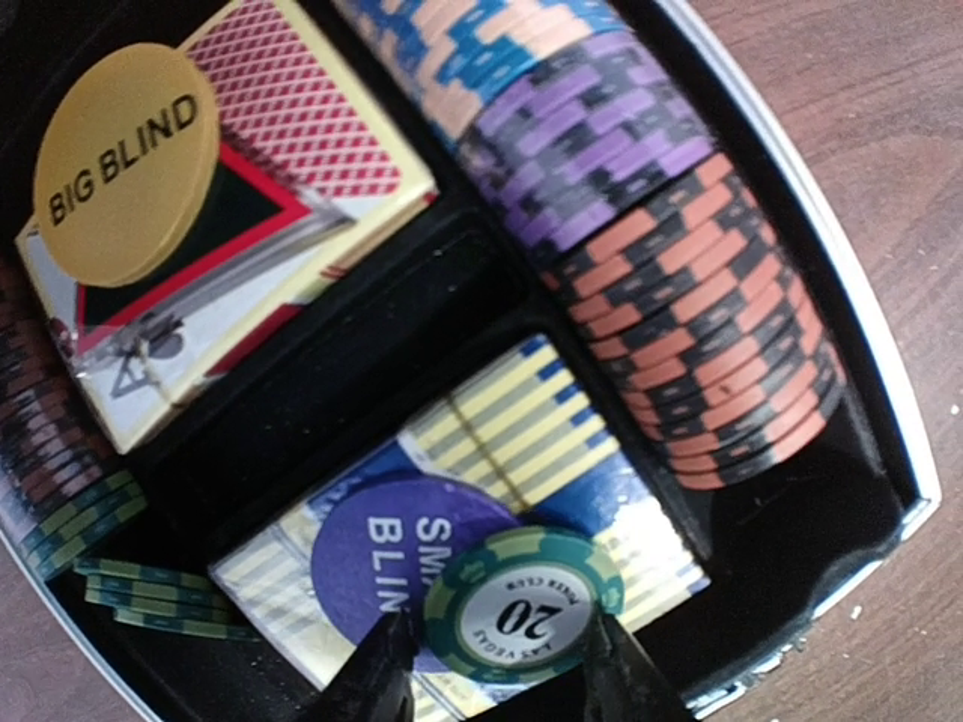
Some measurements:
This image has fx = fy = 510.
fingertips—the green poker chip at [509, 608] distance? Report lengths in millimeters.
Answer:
Approximately 10mm.
